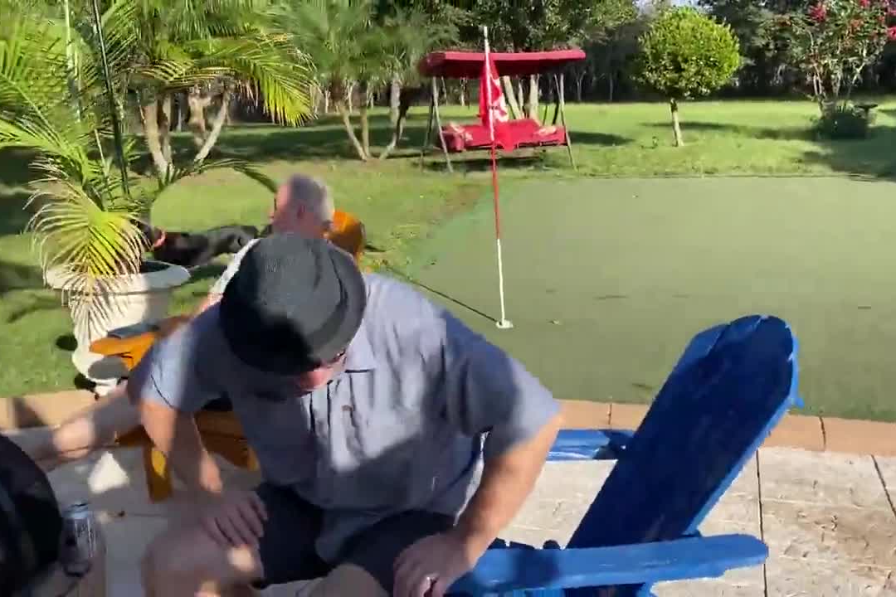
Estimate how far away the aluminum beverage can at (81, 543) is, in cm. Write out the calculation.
Opposite edges: (79, 502), (84, 574)
Real size: about 14.0 cm
Apparent size = sqrt((84 - 79)^2 + (574 - 502)^2) = 72 px
Focal length: about 980 px
Distance from the camera = focal length * real size / apparent size = 980 * 14.0 / 72 = 190.6 cm
